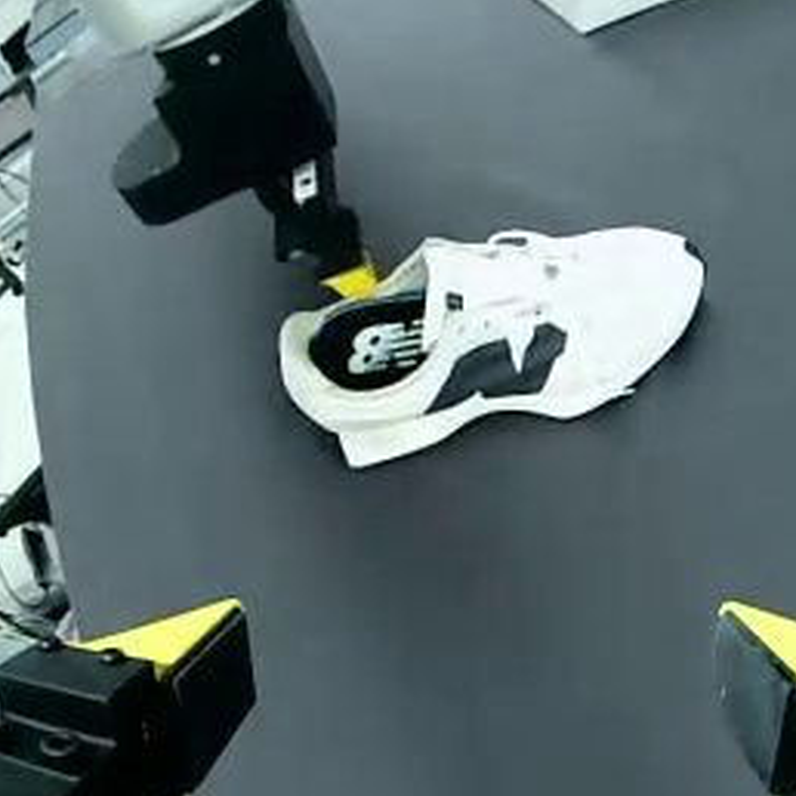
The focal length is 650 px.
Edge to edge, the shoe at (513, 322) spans 0.114 m.
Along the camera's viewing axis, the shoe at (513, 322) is 0.392 m out.
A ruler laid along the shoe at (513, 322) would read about 0.289 m.
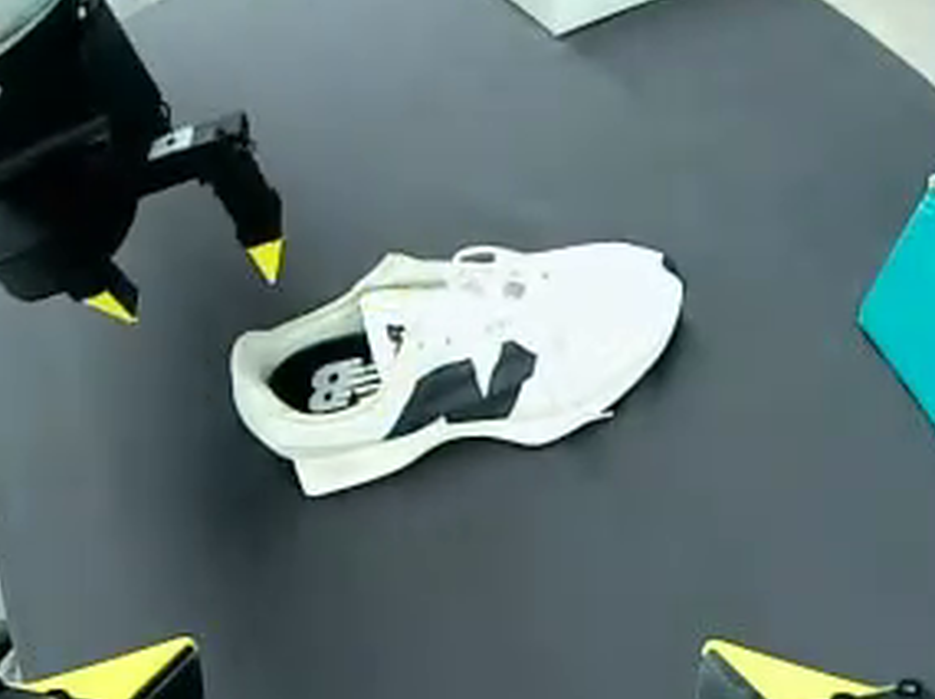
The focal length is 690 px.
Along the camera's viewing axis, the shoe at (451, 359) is 0.386 m out.
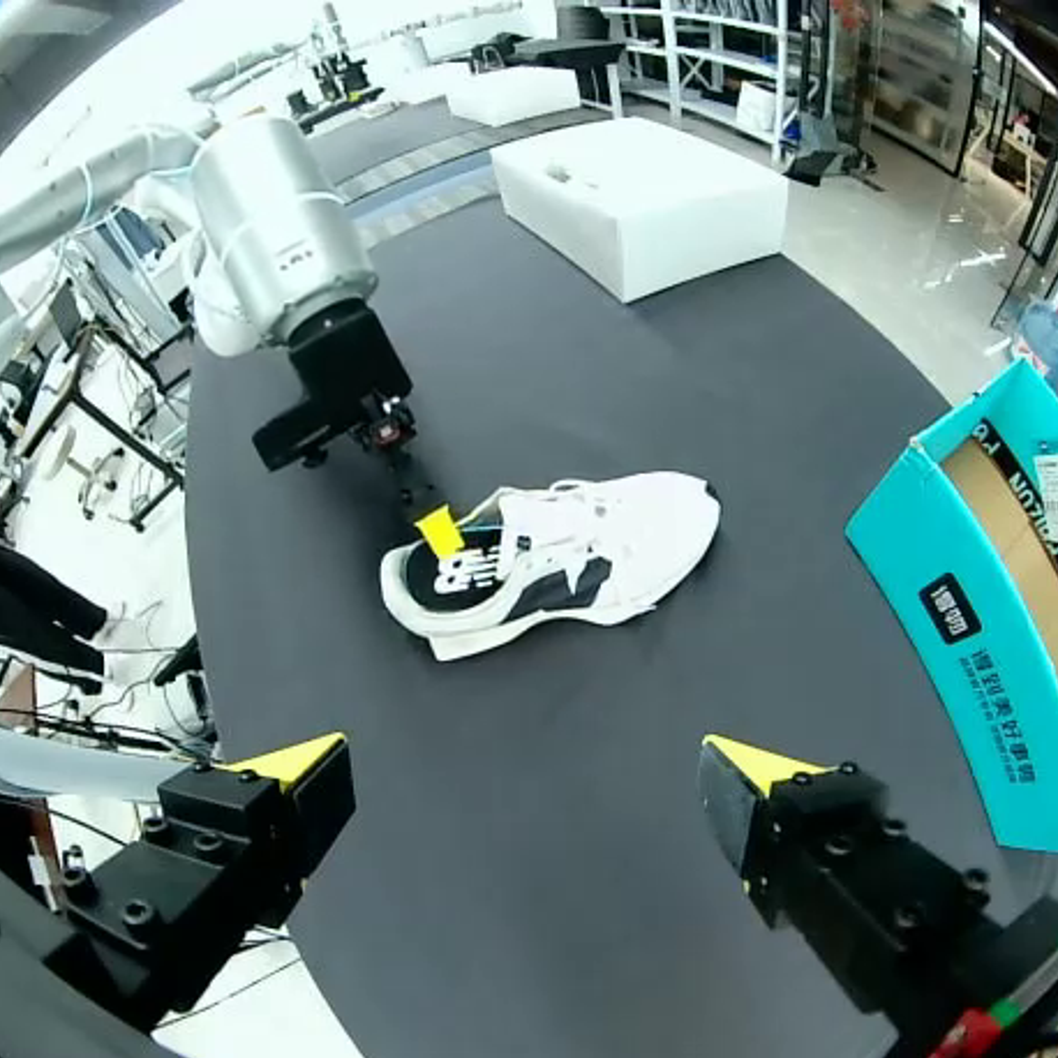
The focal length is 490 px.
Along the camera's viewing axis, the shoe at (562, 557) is 0.359 m out.
